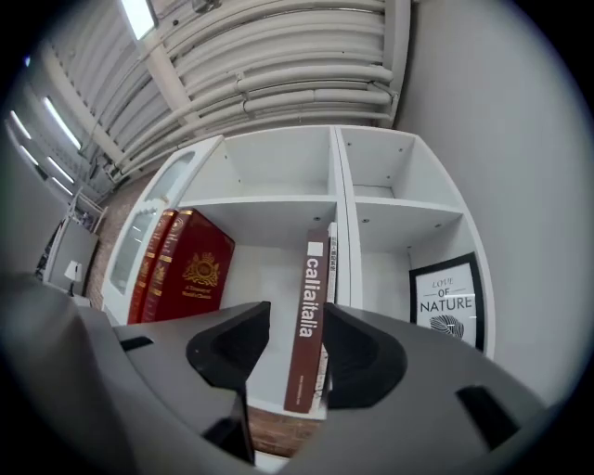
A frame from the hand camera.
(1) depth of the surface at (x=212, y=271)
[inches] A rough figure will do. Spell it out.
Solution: eleven inches
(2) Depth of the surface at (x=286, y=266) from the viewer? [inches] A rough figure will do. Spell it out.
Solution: seventeen inches
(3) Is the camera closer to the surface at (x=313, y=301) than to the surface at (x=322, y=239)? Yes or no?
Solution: yes
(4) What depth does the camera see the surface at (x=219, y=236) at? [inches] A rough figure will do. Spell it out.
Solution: twelve inches
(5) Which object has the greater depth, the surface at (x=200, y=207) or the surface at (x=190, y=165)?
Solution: the surface at (x=190, y=165)
